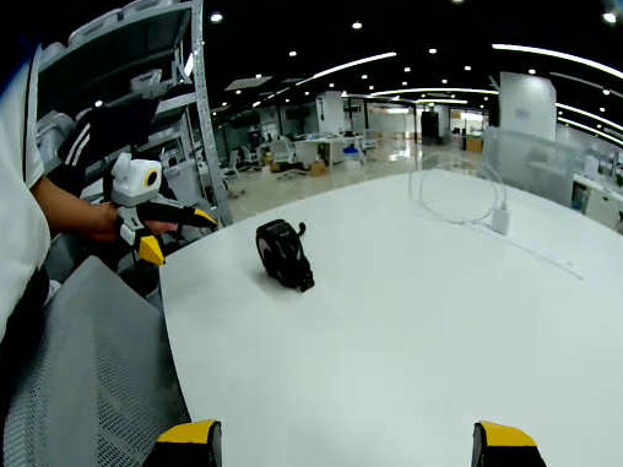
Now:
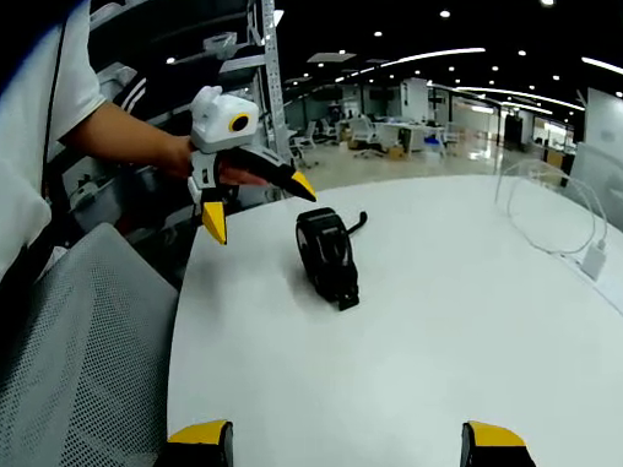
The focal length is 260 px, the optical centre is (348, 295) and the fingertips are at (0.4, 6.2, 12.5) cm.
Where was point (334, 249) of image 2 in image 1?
[290, 247]
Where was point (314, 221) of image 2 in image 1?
[271, 229]
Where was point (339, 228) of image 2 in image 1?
[291, 231]
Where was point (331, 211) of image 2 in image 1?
[282, 221]
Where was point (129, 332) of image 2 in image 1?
[129, 347]
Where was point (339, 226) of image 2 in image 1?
[290, 230]
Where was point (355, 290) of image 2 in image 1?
[310, 275]
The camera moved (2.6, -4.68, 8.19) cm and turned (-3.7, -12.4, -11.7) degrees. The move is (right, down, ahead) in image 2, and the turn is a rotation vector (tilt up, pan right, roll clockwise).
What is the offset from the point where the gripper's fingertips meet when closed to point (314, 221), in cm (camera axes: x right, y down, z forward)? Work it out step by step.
Same point in image 1: (271, 229)
Lens distortion: too large to triangulate
Depth ~ 26.2 cm
Right of the camera ~ -3.6 cm
Down from the camera ~ -7.8 cm
Offset = (right, down, depth) - fingertips = (-3.6, -7.8, 26.2) - (0.4, 6.2, 12.5) = (-4.0, -14.0, 13.7) cm
Between the fingers? no
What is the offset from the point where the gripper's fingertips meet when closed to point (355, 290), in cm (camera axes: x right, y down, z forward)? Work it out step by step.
Same point in image 1: (310, 275)
Lens distortion: small
With the camera's turn undone = (310, 275) rotated by (3.7, 12.4, 11.7) degrees = (373, 257)
Disparity in y = 257 - 290 = -33 px
Pixels from centre = 257 - 295 = -38 px
Depth = (focal length * move down - pixels from centre * move ahead) / disparity = (260 * (-4.68) - (-38) * 8.19) / (-33) = (-1216.8 - (-311.22)) / (-33) = -905.58 / (-33) = 27.4 cm
Right of the camera = (x - centre x) * depth / focal length = (355 - 348) * 27.4 / 260 = 0.7 cm
Down from the camera = (y - centre y) * depth / focal length = (290 - 295) * 27.4 / 260 = -0.5 cm
Offset = (right, down, depth) - fingertips = (0.7, -0.5, 27.4) - (0.4, 6.2, 12.5) = (0.3, -6.7, 14.9) cm
Between the fingers? no
